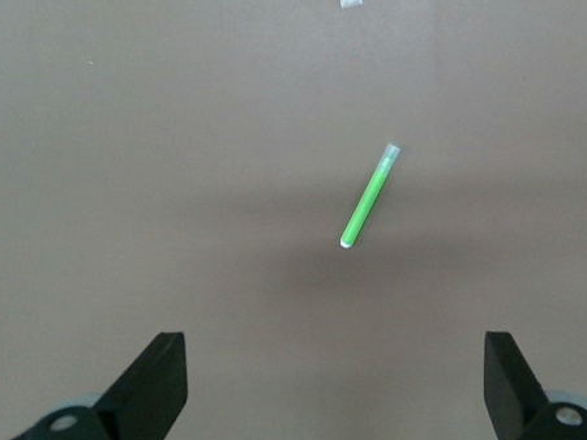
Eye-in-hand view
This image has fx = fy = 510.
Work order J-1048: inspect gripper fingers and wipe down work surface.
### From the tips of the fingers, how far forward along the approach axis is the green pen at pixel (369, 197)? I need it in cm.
41.4

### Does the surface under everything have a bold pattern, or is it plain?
Plain, with soft shadows

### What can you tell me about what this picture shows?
A slim green pen-like object with pale ends lies on a plain greyish-brown surface, with two black gripper fingers reaching in from the bottom corners.

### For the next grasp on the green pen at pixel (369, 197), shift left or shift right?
right

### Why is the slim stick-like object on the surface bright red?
It isn't red; it's mostly bright green with pale ends.

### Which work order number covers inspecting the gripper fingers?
The work order number is J-1048.

